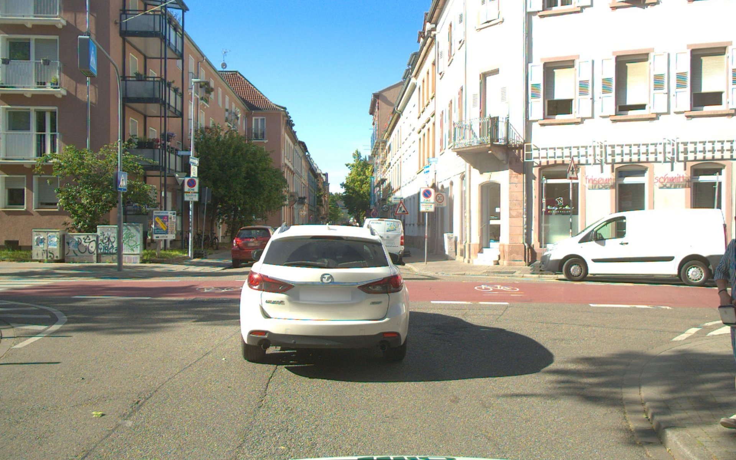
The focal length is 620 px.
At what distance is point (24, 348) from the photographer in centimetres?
724

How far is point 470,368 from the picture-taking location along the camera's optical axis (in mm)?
6674

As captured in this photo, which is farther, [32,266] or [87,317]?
[32,266]

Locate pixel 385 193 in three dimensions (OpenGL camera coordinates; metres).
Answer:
(1.41, 3.89, -76.13)

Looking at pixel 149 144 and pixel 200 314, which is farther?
pixel 149 144

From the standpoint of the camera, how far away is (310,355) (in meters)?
6.38

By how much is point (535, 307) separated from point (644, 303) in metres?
2.29

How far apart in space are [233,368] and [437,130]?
93.2ft

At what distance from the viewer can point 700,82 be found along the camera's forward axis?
20.9 metres

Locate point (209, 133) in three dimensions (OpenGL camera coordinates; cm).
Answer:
(-1000, 535, -3768)

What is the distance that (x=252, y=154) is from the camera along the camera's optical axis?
39.1 metres

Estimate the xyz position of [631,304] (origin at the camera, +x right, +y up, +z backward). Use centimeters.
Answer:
(486, -142, -1172)

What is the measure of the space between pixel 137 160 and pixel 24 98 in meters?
6.82

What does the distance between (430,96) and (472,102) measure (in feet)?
41.3

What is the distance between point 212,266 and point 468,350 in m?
17.2

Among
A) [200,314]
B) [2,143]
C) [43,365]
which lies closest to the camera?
[43,365]

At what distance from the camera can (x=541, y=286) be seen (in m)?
14.7

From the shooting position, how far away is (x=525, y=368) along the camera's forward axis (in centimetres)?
669

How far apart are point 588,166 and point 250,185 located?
68.7ft

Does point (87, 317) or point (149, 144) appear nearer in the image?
point (87, 317)

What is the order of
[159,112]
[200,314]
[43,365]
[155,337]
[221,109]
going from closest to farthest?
1. [43,365]
2. [155,337]
3. [200,314]
4. [159,112]
5. [221,109]

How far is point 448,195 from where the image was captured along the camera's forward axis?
30.1m

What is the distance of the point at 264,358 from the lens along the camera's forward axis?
6.26 meters
